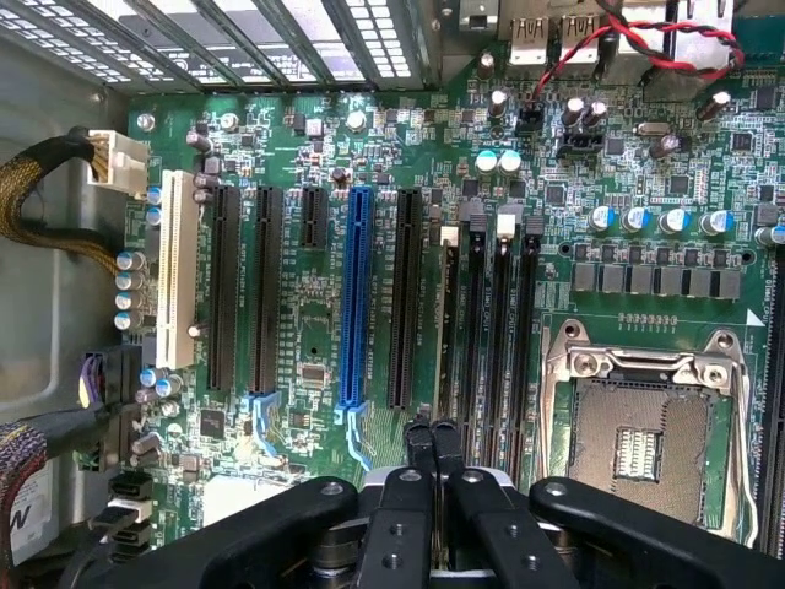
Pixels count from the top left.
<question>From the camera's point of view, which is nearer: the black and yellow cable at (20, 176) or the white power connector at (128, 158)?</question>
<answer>black and yellow cable</answer>
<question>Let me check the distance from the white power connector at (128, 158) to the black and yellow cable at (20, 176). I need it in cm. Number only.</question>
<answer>5.3</answer>
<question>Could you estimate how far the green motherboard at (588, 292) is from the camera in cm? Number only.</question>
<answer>19.2</answer>
